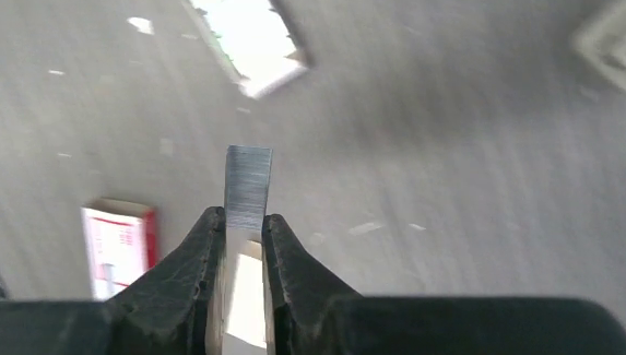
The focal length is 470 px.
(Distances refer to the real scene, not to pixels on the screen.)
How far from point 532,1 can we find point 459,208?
93 mm

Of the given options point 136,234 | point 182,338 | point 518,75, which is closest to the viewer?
point 182,338

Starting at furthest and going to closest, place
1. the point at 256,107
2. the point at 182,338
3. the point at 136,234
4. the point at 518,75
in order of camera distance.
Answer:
the point at 136,234, the point at 256,107, the point at 518,75, the point at 182,338

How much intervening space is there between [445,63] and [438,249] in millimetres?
90

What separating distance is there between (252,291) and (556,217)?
0.149 meters

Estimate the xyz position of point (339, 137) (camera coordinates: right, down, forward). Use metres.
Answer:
(0.012, -0.020, 0.231)

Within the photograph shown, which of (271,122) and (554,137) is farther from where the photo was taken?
(271,122)

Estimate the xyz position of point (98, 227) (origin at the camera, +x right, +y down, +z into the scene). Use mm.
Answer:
(-123, 29, 259)

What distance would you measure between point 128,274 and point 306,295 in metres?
0.216

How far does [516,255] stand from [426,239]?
0.040m

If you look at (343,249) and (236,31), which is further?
(343,249)

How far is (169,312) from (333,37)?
170 mm

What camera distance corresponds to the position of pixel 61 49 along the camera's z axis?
0.795ft

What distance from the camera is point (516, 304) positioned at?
36 millimetres

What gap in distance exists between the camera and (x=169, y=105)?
0.793ft

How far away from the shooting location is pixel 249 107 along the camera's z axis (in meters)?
0.234

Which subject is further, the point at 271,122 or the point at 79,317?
the point at 271,122

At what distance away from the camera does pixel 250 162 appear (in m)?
0.131

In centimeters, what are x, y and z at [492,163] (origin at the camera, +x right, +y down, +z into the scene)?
(7.9, -0.7, 22.2)

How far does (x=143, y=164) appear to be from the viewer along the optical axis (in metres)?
0.258

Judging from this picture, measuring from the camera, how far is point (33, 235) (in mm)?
294

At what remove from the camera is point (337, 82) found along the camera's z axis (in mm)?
222

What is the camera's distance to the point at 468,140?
0.723 ft
